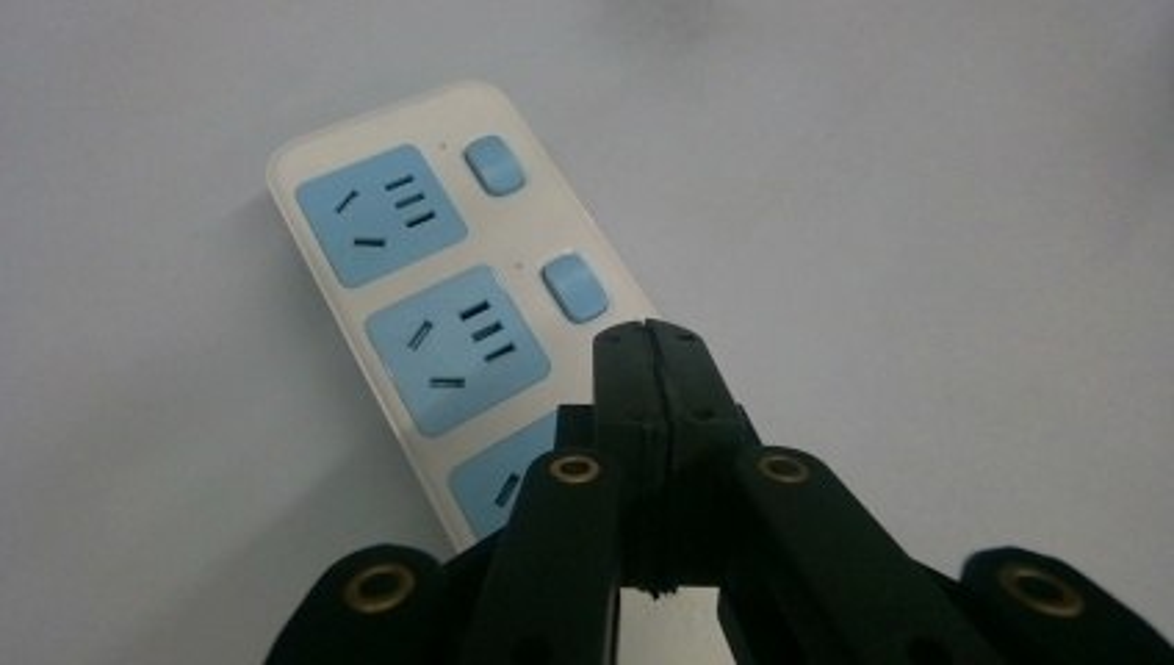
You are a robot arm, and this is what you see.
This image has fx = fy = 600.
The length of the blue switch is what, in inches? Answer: 0.7
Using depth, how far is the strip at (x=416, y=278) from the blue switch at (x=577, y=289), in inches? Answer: 1.6
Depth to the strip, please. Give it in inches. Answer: 5.9
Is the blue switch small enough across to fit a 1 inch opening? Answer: Yes.
